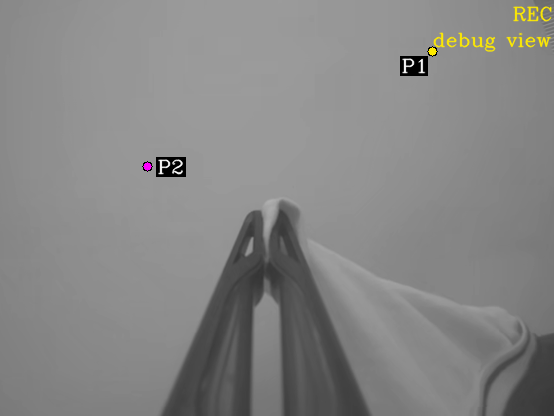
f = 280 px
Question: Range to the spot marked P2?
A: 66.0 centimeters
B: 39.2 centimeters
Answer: B

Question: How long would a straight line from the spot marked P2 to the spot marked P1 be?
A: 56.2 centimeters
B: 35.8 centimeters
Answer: A

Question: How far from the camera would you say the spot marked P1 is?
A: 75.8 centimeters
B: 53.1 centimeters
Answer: B

